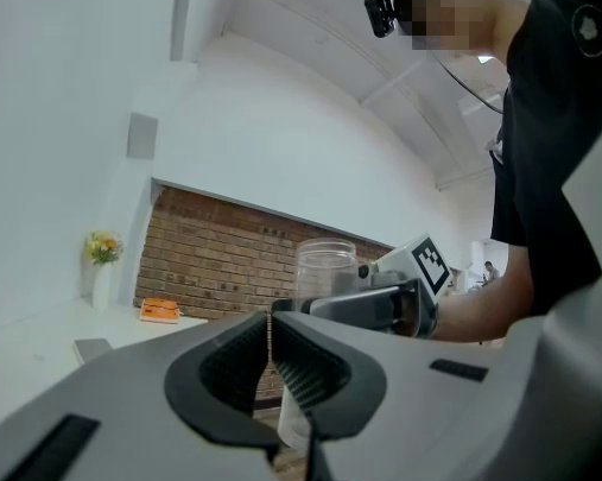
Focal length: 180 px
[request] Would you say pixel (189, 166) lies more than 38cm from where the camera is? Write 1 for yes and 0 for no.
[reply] 1
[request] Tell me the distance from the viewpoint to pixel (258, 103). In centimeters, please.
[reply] Estimated at 105.9cm.
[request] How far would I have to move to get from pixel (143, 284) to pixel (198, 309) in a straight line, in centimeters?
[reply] It's about 34.8cm.
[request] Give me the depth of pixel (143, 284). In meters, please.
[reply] The camera is 0.739m from pixel (143, 284).
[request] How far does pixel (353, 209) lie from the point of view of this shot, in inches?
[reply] The camera is 57.3in from pixel (353, 209).
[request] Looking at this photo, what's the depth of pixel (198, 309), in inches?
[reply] The depth is 35.3in.
